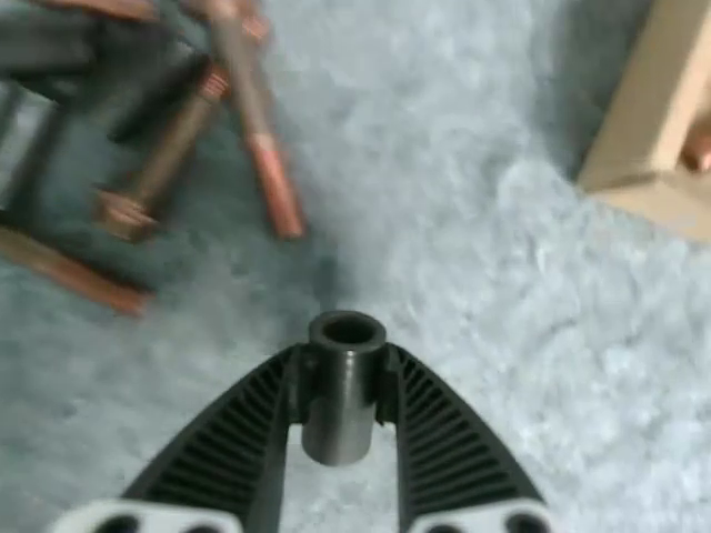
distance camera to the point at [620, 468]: 0.150 m
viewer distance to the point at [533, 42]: 0.146 m
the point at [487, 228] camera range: 0.147 m
